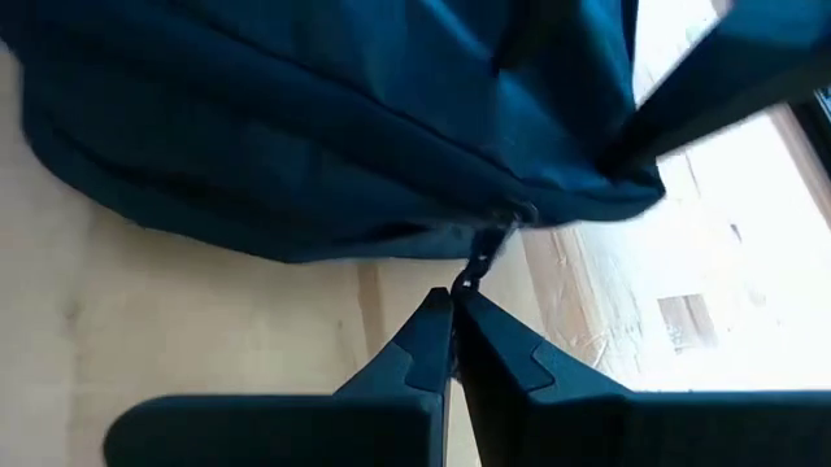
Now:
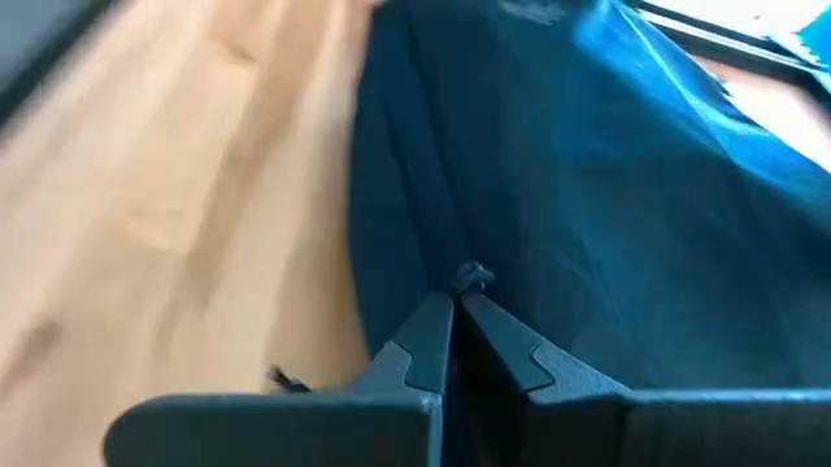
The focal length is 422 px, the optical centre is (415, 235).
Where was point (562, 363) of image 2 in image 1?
on the gripper
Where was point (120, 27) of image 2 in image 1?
out of view
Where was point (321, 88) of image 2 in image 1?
out of view
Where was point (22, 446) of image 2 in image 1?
out of view
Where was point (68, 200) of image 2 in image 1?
out of view
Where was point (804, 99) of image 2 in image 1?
out of view
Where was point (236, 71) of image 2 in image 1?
out of view
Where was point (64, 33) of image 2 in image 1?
out of view
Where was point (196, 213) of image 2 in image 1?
out of view
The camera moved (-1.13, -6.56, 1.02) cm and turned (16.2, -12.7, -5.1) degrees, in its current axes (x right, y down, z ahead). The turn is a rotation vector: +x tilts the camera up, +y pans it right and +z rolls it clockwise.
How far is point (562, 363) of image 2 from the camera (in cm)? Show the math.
Same point in image 1: it moves with the camera, so can't triangulate
Depth ≈ 6.6 cm
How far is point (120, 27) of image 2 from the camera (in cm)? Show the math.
Same point in image 1: out of view, so can't triangulate
Depth ≈ 26.5 cm
